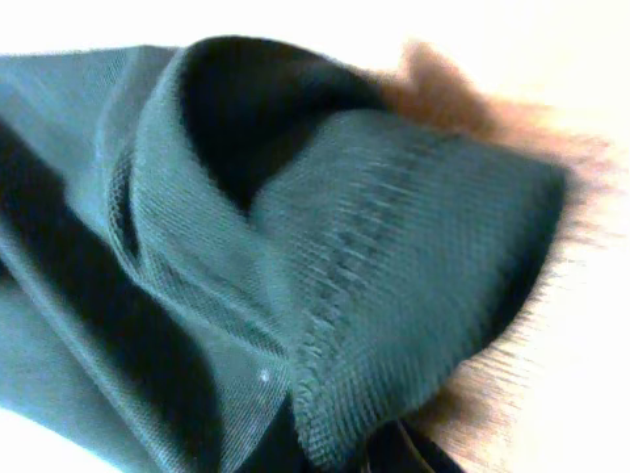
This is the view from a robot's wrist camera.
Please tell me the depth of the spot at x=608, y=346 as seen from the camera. about 86mm
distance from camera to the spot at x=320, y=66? about 89mm
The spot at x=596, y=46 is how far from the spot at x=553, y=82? about 8mm
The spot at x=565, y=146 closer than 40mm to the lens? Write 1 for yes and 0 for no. 0
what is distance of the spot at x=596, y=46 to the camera about 68mm
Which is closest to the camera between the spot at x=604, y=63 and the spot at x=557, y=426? the spot at x=604, y=63
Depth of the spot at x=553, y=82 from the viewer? about 72mm
